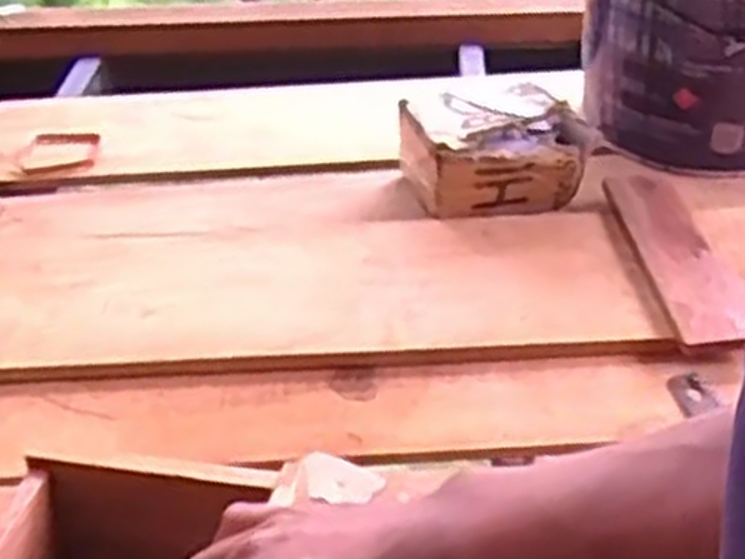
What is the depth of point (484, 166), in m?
1.034
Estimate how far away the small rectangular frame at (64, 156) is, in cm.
117.1
